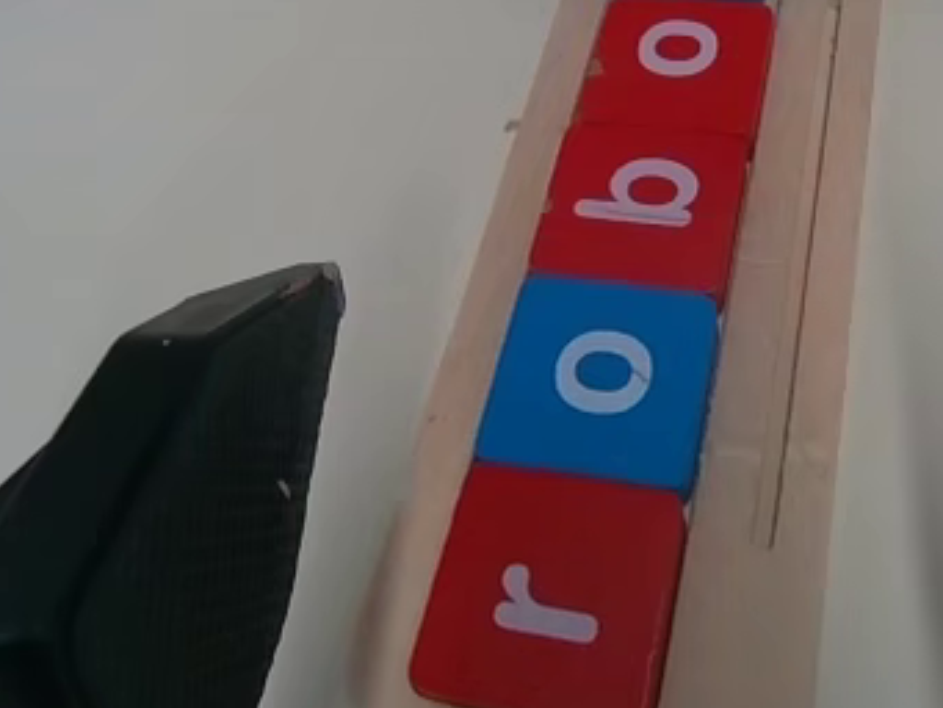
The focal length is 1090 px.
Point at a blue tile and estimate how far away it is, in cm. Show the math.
Position in the image: (607, 363)
Edge pixels: (502, 361), (707, 398)
Size in the image = sqrt((707 - 502)^2 + (398 - 361)^2) = 208 px
Physical size ≈ 2.8 cm
Depth = focal length * physical size / size in the image = 1090 * 2.8 / 208 = 14.7 cm
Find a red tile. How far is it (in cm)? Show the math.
Position in the image: (546, 626)
Edge pixels: (434, 577), (671, 620)
Size in the image = sqrt((671 - 434)^2 + (620 - 577)^2) = 241 px
Physical size ≈ 2.8 cm
Depth = focal length * physical size / size in the image = 1090 * 2.8 / 241 = 12.7 cm
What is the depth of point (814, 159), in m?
0.174
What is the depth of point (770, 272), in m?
0.160
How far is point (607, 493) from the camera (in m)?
0.133
